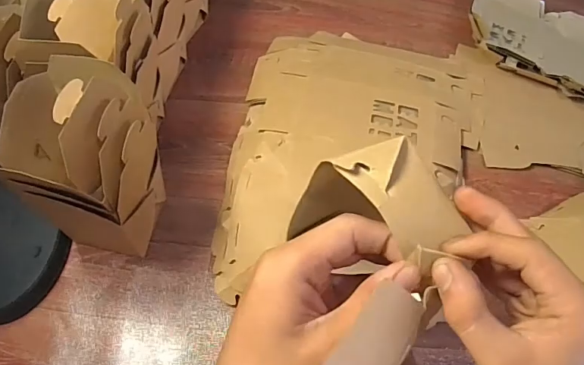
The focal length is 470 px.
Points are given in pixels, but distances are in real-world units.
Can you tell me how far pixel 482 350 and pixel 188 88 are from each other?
45.9 centimetres

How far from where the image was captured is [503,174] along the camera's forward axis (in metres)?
0.479

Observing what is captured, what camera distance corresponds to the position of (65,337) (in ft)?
1.239

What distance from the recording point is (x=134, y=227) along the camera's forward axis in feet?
1.257

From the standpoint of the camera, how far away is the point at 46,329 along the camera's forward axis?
0.382 metres

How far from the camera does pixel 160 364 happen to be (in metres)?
0.369

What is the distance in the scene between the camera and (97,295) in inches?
15.88

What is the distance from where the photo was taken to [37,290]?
38.7 cm

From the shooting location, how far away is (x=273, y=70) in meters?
0.532

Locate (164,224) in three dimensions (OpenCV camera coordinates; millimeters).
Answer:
(-125, 37, 444)

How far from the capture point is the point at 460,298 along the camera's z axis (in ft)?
0.646

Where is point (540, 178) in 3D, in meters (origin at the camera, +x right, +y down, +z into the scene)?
(0.278, -0.013, 0.475)

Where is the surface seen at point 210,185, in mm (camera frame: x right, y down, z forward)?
(-82, 1, 465)
